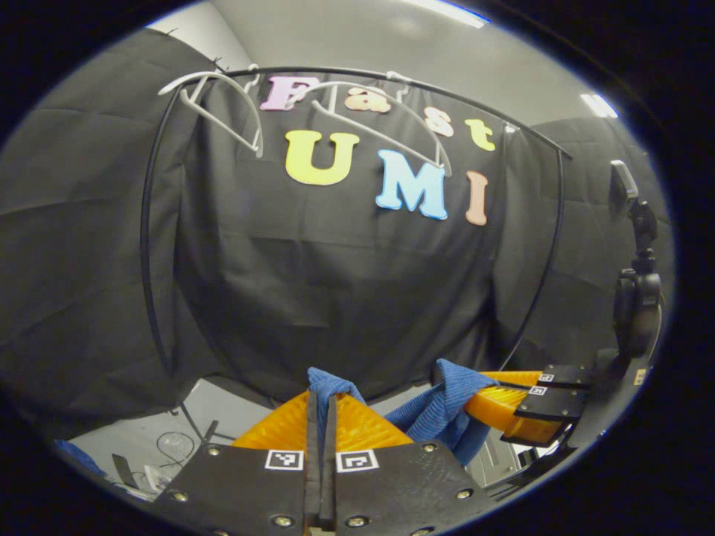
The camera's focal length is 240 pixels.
Query: Can you estimate how far the point at [237, 371] is from the point at [220, 356] in centimetres? Roughly is fine.
Result: approximately 13cm
Query: From where the camera stands, is the point at [248, 377] or the black rack rail at pixel [144, 246] closer? Write "absent" for anything that's not in the picture.
Result: the black rack rail at pixel [144, 246]
